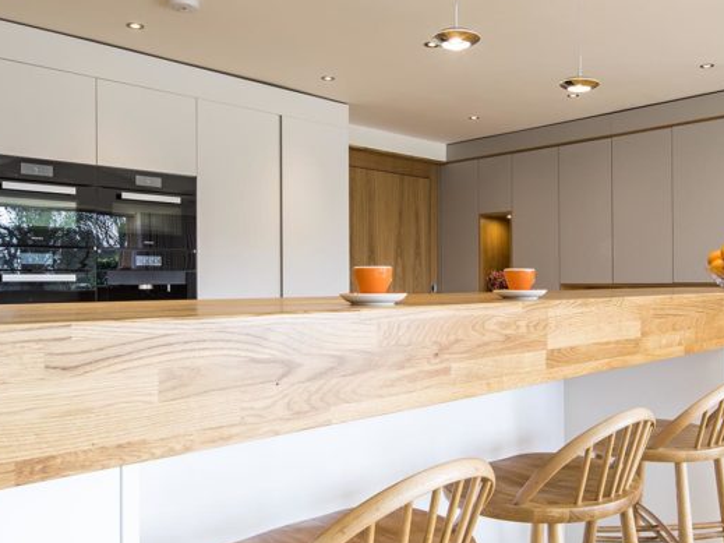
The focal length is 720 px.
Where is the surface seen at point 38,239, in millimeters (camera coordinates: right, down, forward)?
(-1697, -169, 3979)

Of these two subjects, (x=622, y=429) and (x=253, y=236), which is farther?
(x=253, y=236)

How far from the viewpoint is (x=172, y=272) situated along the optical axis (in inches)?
176

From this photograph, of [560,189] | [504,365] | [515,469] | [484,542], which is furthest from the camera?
[560,189]

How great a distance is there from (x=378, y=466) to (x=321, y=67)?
3376mm

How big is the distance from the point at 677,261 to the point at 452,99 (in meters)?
2.13

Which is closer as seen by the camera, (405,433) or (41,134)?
(405,433)

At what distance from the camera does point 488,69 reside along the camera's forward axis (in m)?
4.63

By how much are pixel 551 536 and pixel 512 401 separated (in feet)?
2.61

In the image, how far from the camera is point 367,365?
1.14 meters

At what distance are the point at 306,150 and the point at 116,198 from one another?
4.83 feet

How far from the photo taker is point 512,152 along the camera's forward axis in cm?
657

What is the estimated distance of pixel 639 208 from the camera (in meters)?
5.60

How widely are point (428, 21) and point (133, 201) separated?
1.98m

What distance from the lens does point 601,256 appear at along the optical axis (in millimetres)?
5869

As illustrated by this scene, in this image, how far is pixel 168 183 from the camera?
14.6 feet

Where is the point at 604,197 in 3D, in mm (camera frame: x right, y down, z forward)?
(2042, -618, 5843)

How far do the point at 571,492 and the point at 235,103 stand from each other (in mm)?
3887

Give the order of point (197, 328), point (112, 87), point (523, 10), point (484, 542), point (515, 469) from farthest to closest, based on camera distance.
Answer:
point (112, 87)
point (523, 10)
point (484, 542)
point (515, 469)
point (197, 328)

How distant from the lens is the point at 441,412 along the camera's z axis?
194 centimetres

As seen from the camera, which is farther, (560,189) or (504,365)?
(560,189)

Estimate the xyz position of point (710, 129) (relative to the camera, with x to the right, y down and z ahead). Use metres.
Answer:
(2.62, -1.07, 5.16)

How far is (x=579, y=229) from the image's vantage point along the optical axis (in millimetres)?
6036
